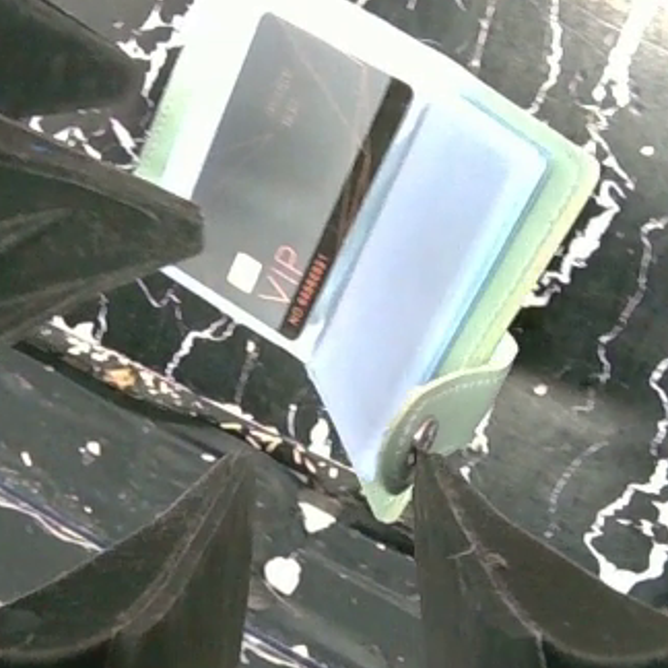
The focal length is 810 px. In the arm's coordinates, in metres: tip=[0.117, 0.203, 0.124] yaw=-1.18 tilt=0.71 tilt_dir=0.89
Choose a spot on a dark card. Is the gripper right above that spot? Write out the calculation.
Dark card: at (310, 122)
Spot straight below the gripper: (475, 349)
Gap right in the image: about -0.049 m
Gap up in the image: about 0.068 m
Image right, in the arm's axes = (cos(yaw), sin(yaw)) = (cos(-1.18), sin(-1.18)) = (0.381, -0.925)
Image up, in the arm's axes = (-sin(yaw), cos(yaw)) = (0.925, 0.381)
Move = gap right * image right + gap up * image up = -0.049 * (0.381, -0.925) + 0.068 * (0.925, 0.381) = (0.044, 0.071) m
New position = tip + move = (0.117, 0.203) + (0.044, 0.071) = (0.161, 0.274) m
Distance to move = sqrt(0.044^2 + 0.071^2) = 0.084 m
Lined up (within 0.02 m)? 0.084 >= 0.02, so no
